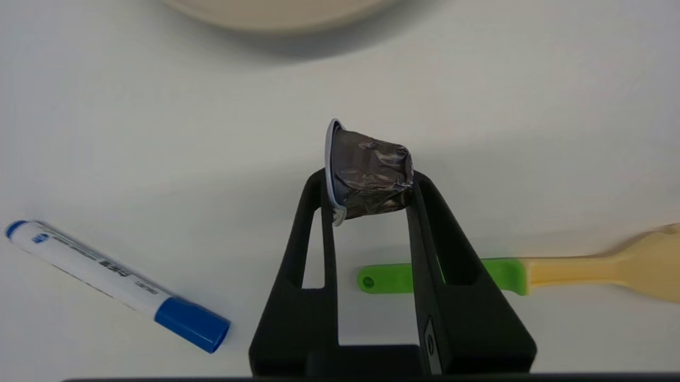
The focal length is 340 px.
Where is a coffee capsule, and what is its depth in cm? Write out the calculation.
Location: (374, 170)
Edges: (325, 174), (412, 161)
Apparent size = √((412 - 325)² + (174 - 161)²) = 88 px
Physical size ≈ 2.8 cm
Depth = focal length × physical size / apparent size = 340 × 2.8 / 88 = 10.8 cm
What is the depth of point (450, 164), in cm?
16.6
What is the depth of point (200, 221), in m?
0.193
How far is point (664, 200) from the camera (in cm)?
15.3
